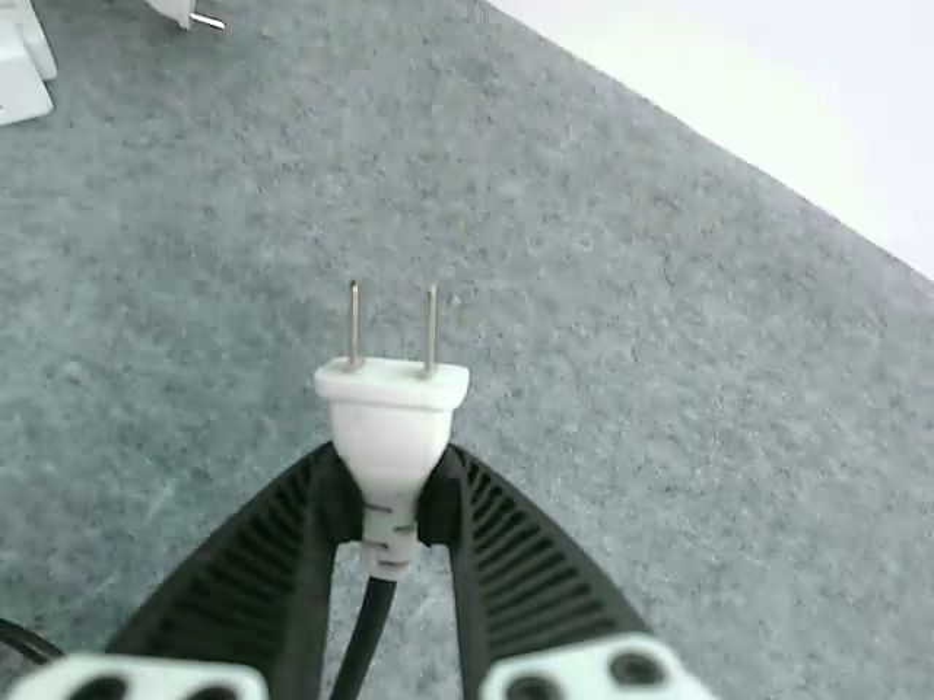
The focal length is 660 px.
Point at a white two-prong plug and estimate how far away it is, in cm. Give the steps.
Location: (390, 407)
Endpoints: (329, 407), (447, 445)
Span in the image = sqrt((447 - 329)^2 + (445 - 407)^2) = 124 px
Physical span ≈ 2.3 cm
Distance from the camera = focal length * physical span / span in the image = 660 * 2.3 / 124 = 12.2 cm
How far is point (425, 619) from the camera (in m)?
0.218
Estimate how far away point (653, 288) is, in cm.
33.2
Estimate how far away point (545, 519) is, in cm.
10.6
